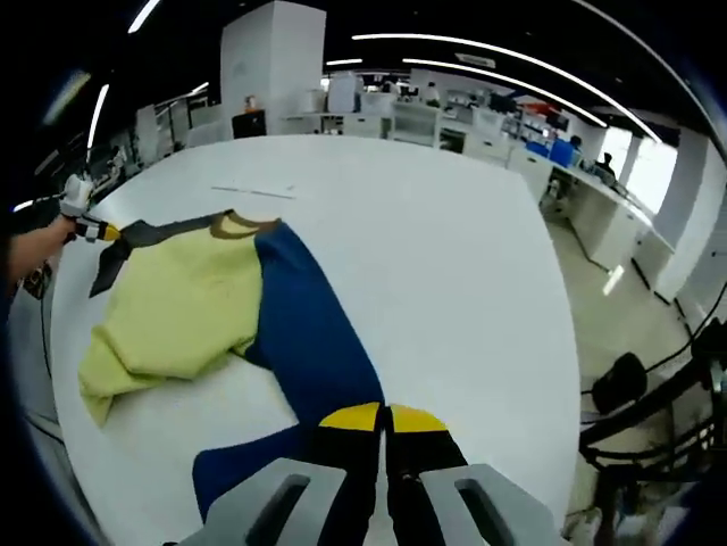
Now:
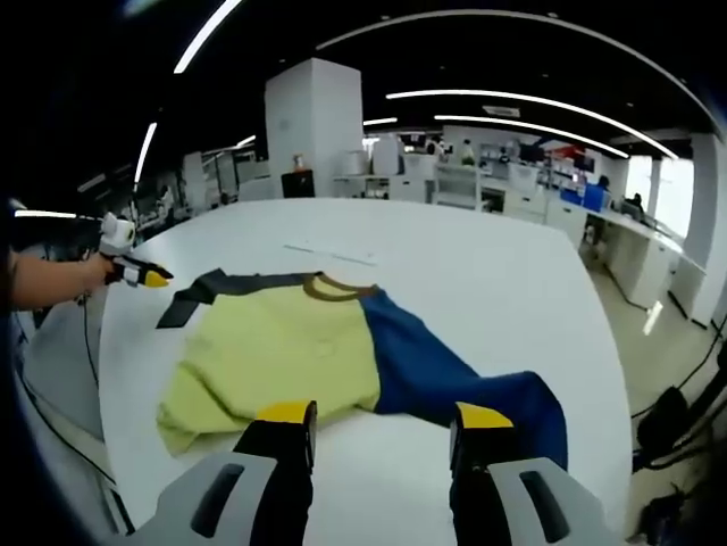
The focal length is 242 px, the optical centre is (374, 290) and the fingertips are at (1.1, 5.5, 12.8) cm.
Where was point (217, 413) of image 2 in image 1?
[121, 373]
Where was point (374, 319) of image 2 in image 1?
[268, 253]
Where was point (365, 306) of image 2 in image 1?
[262, 241]
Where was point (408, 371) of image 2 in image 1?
[284, 305]
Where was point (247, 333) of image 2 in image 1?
[149, 285]
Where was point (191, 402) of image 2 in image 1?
[101, 366]
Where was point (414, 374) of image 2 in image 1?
[289, 309]
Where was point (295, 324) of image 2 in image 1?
[196, 269]
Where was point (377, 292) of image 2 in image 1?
[279, 226]
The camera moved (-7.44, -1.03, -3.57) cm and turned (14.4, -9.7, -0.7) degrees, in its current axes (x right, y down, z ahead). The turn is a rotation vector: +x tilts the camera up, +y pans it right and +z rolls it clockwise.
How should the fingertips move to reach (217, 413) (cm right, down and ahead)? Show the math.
In image 1: (121, 373)
Lens distortion: too large to triangulate
Estimated depth: about 17.1 cm
Right of the camera: about -14.9 cm
Down from the camera: about 11.6 cm
Offset = (right, down, depth) - fingertips = (-14.9, 11.6, 17.1) - (1.1, 5.5, 12.8) = (-16.0, 6.1, 4.3) cm
Would the fingertips close on that exact spot? no
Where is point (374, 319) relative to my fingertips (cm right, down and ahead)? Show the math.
In image 1: (268, 253)
Lens distortion: too large to triangulate
Estimated depth: about 30.8 cm
Right of the camera = (x - centre x) * depth / focal length = (374 - 374) * 30.8 / 242 = 0.0 cm
Down from the camera = (y - centre y) * depth / focal length = (319 - 290) * 30.8 / 242 = 3.7 cm
Offset = (right, down, depth) - fingertips = (0.0, 3.7, 30.8) - (1.1, 5.5, 12.8) = (-1.1, -1.8, 18.0) cm
Would the fingertips close on that exact spot? no
